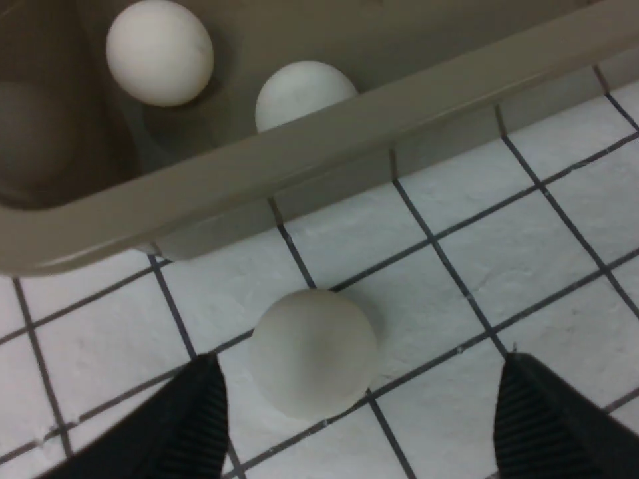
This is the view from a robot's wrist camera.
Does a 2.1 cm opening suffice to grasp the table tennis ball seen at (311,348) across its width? No.
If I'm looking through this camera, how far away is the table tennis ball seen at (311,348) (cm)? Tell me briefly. About 18.2 cm from the camera.
